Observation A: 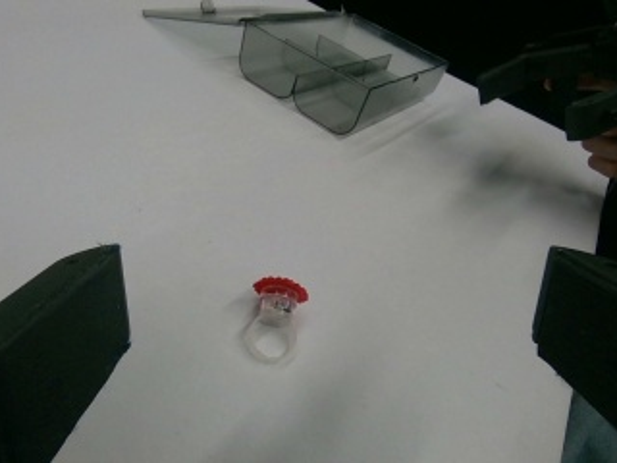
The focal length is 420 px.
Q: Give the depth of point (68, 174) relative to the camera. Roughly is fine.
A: about 215mm
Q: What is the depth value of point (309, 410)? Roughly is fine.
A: about 165mm
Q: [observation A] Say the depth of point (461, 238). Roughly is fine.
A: about 287mm
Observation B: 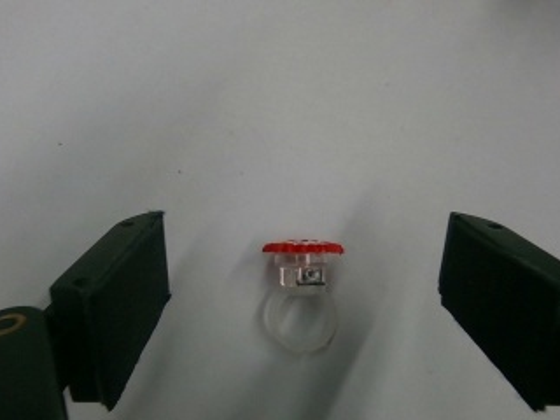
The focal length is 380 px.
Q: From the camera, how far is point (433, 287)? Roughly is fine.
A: about 138mm
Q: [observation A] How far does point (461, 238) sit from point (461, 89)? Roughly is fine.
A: about 313mm
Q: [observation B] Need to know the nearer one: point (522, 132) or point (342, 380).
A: point (342, 380)
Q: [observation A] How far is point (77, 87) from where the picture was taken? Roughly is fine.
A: about 274mm
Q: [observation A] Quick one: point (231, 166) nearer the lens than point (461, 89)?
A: yes
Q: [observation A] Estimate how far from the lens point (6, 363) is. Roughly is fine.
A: about 54mm
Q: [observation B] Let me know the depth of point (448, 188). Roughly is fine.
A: about 155mm
